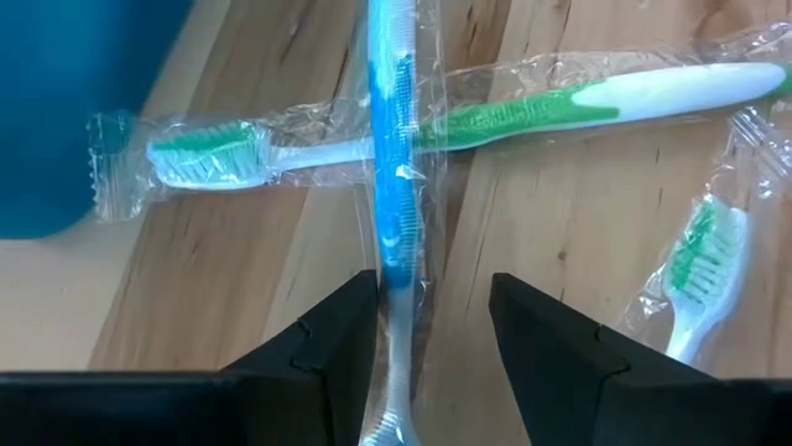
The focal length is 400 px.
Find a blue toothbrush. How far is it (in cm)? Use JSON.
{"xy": [389, 72], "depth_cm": 10.1}
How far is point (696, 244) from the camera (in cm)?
10.5
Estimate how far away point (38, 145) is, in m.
0.094
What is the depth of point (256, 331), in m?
0.107
